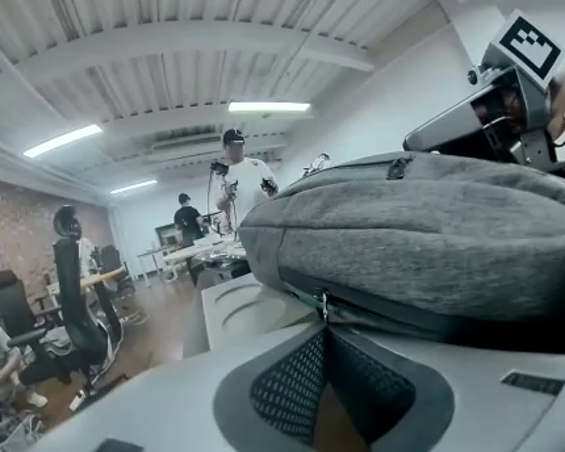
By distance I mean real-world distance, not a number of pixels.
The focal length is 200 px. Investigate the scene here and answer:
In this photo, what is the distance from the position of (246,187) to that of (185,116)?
8.449ft

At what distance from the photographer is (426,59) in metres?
1.583

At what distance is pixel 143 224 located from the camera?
492.6 centimetres

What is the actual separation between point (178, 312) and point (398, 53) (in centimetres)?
475.5

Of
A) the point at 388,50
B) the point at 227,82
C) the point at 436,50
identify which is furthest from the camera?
the point at 227,82

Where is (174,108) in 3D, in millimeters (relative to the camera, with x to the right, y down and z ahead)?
(-1888, -1909, 2929)

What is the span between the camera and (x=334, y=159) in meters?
3.842

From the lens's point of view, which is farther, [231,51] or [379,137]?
[379,137]

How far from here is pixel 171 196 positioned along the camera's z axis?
513.6 centimetres

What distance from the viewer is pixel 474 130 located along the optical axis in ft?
0.362

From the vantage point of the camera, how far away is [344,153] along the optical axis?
3.508 m

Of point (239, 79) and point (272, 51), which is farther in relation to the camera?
point (239, 79)

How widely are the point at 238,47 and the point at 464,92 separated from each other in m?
2.567

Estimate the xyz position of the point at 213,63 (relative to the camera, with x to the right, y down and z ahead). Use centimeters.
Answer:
(-100.8, -209.7, 217.0)

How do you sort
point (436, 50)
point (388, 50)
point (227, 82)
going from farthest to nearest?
point (227, 82), point (388, 50), point (436, 50)

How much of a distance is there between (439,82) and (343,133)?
194.5 cm

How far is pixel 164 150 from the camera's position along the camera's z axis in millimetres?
3701

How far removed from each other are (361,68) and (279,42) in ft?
4.449

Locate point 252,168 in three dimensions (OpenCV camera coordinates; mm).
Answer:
(-238, -443, 1534)

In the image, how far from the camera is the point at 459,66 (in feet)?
4.195

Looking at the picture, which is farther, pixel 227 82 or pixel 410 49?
pixel 227 82

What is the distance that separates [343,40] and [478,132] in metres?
3.152

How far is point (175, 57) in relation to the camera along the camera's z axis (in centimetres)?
185.5
